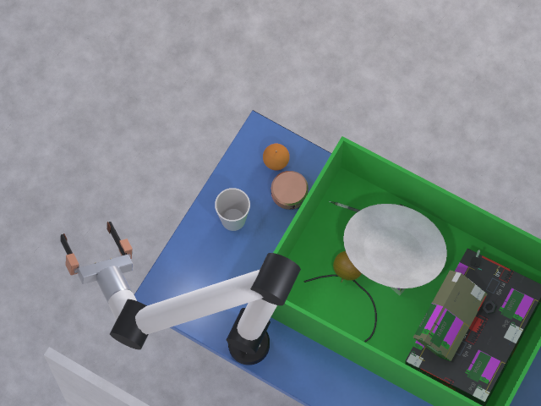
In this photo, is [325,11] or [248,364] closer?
[248,364]

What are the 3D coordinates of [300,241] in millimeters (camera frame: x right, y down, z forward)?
(68, 88, 4049)

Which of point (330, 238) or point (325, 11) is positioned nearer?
point (330, 238)

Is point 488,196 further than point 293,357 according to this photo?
Yes

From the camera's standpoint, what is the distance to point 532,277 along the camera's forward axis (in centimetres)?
402.0

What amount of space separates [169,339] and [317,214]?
882 millimetres

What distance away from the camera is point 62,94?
16.494ft

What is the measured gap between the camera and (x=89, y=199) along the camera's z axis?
4.923m

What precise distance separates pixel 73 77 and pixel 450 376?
1673 millimetres

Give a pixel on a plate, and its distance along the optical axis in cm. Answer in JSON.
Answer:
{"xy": [395, 245], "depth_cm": 393.0}

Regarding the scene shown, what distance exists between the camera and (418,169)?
495.1 centimetres

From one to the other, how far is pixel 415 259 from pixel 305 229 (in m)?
0.285

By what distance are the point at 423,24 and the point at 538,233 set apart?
2.281 ft

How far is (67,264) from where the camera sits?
11.947ft

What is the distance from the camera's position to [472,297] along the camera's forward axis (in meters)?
3.877

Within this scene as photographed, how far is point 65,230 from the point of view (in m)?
4.893

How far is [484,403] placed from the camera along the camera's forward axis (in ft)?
12.679

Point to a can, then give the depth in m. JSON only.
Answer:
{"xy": [289, 189], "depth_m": 4.056}

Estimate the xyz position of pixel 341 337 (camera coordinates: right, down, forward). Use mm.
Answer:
(152, 290, 3832)
